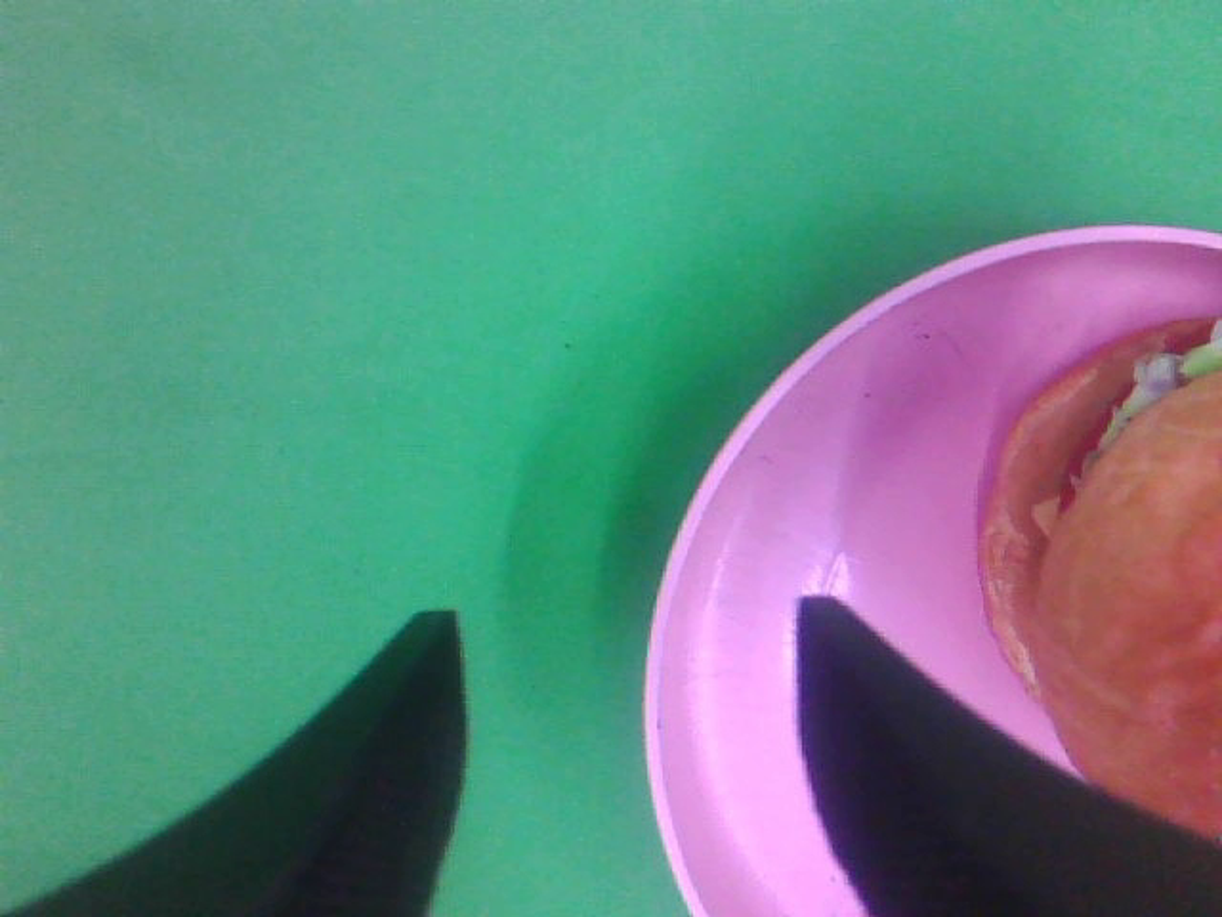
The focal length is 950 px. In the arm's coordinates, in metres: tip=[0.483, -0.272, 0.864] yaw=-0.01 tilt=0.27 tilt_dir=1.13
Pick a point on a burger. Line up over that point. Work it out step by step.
Burger: pixel (1100, 535)
Going straight down, the gripper lands at: (546, 493)
Offset right in the image ≈ 0.096 m
Offset up in the image ≈ 0.005 m (as if seen from straight overhead; perspective puts the point's pixel below the landing spot)
Image right, in the arm's axes = (cos(yaw), sin(yaw)) = (cos(-0.01), sin(-0.01)) = (1.000, -0.010)
Image up, in the arm's axes = (-sin(yaw), cos(yaw)) = (0.010, 1.000)
Move = offset right × image right + offset up × image up = 0.096 × (1.000, -0.010) + 0.005 × (0.010, 1.000) = (0.096, 0.004) m
Goal = tip + move = (0.483, -0.272) + (0.096, 0.004) = (0.579, -0.268) m
Length of the move = √(0.096² + 0.004²) = 0.096 m
Already lined up (within 0.02 m)? 0.096 ≥ 0.02, so no
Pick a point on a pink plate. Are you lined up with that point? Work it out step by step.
Pink plate: pixel (846, 486)
Going straight down, the gripper lands at: (546, 493)
Offset right in the image ≈ 0.072 m
Offset up in the image ≈ 0.004 m
Image right, in the arm's axes = (cos(yaw), sin(yaw)) = (cos(-0.01), sin(-0.01)) = (1.000, -0.010)
Image up, in the arm's axes = (-sin(yaw), cos(yaw)) = (0.010, 1.000)
Move = offset right × image right + offset up × image up = 0.072 × (1.000, -0.010) + 0.004 × (0.010, 1.000) = (0.072, 0.003) m
Goal = tip + move = (0.483, -0.272) + (0.072, 0.003) = (0.555, -0.269) m
Length of the move = √(0.072² + 0.003²) = 0.072 m
Lined up (within 0.02 m)? 0.072 ≥ 0.02, so no
